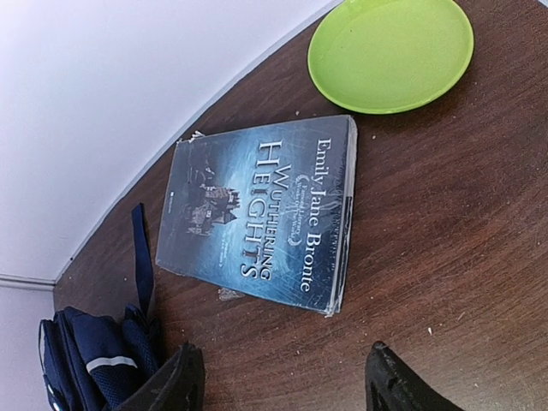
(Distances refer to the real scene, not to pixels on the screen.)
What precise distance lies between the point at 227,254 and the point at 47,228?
0.484 meters

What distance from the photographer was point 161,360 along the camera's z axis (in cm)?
30.5

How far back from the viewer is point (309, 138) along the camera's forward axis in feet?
0.751

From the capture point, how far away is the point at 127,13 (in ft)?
0.745

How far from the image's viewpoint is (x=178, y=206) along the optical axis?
0.305 meters

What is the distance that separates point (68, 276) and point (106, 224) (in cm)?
25.3

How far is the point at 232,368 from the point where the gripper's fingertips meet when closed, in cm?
19.5

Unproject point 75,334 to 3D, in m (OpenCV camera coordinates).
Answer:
(-0.252, 0.162, 0.275)

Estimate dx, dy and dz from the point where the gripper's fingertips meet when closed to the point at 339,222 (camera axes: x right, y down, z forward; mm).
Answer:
(41, -42, 109)

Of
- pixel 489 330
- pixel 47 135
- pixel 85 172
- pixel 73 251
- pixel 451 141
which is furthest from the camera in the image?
pixel 73 251

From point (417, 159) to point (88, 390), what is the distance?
1.312 feet

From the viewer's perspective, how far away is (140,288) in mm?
326

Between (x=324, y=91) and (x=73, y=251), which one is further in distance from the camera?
(x=73, y=251)

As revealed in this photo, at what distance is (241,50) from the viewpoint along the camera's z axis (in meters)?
0.317

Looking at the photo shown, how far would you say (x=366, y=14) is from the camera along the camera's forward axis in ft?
0.766

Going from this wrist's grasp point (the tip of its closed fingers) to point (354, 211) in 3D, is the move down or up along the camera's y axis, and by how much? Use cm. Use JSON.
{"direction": "up", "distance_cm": 4.8}

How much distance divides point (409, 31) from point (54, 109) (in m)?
0.411

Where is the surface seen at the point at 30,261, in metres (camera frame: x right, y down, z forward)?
(-0.635, 0.147, 0.544)

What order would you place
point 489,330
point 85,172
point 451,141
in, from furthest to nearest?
point 85,172 → point 451,141 → point 489,330

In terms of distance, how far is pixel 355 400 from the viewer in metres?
0.181

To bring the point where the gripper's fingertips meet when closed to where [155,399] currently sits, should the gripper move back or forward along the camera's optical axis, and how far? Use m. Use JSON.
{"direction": "back", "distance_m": 0.035}

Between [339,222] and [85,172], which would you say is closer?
[339,222]

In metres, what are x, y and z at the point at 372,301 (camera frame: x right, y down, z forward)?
(0.068, 0.071, 0.196)

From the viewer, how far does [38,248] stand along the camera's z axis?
0.512m

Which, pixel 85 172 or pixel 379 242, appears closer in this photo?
pixel 379 242

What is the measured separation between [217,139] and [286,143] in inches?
3.52

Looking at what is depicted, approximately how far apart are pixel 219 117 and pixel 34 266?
68.1 centimetres
